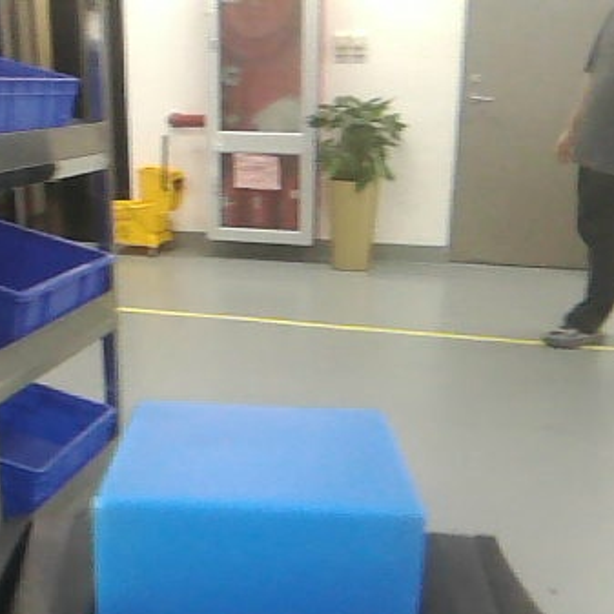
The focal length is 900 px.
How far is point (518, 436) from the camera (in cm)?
276.7
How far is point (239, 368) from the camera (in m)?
3.380
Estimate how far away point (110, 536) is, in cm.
9.3
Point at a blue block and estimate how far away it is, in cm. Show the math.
Location: (261, 529)
Endpoints: (99, 588), (418, 599)
Apparent span = sqrt((418 - 99)^2 + (599 - 588)^2) = 319 px
True span: about 3.4 cm
Depth = focal length * true span / apparent span = 900 * 3.4 / 319 = 9.6 cm
